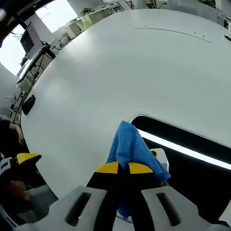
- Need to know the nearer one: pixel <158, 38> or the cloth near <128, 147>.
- The cloth near <128, 147> is nearer the lens.
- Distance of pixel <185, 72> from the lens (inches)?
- Approximately 5.9 inches.
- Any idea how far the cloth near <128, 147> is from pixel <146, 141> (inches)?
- Roughly 1.4 inches in a straight line.
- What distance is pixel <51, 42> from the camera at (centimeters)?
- About 268.2 centimeters from the camera.
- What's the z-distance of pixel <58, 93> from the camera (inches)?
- 10.2 inches from the camera.
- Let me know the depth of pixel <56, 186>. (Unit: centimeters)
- About 14.9 centimeters.
